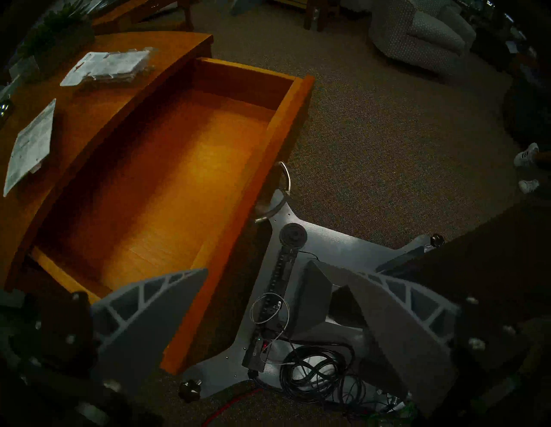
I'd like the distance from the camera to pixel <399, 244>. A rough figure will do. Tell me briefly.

Roughly 867 millimeters.

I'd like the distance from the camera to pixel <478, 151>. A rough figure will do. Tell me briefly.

Roughly 1203 millimeters.

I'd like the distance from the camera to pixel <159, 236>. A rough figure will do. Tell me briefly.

Roughly 289 millimeters.

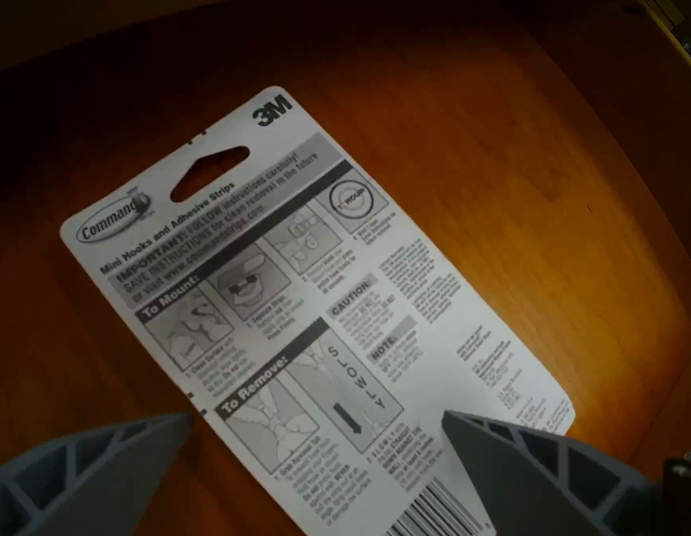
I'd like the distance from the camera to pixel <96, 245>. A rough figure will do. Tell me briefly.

Roughly 126 millimeters.

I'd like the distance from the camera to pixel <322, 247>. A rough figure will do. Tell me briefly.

Roughly 144 millimeters.

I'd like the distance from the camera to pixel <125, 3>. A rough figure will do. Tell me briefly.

Roughly 63 millimeters.

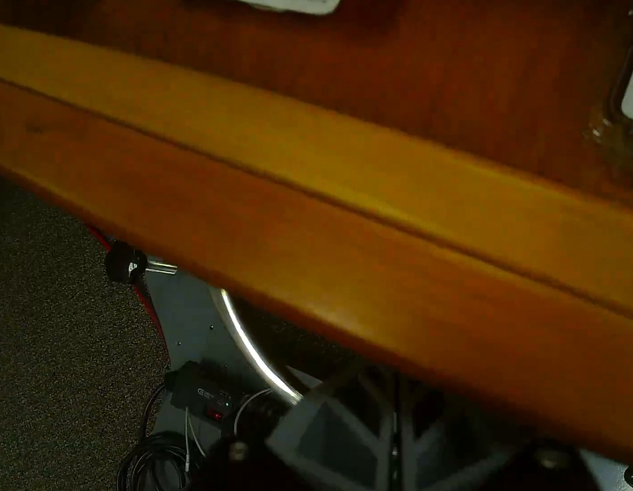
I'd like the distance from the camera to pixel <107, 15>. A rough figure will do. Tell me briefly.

Roughly 201 millimeters.

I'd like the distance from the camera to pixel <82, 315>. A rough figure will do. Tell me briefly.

Roughly 839 millimeters.

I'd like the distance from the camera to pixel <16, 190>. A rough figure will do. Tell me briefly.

Roughly 960 millimeters.

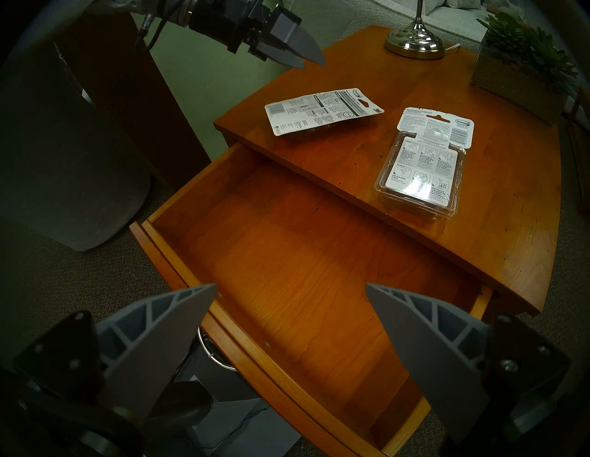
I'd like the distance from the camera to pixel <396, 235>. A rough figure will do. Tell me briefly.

Roughly 351 millimeters.

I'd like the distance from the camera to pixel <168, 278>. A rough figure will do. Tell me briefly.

Roughly 282 millimeters.

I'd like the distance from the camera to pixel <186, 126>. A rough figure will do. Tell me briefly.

Roughly 709 millimeters.

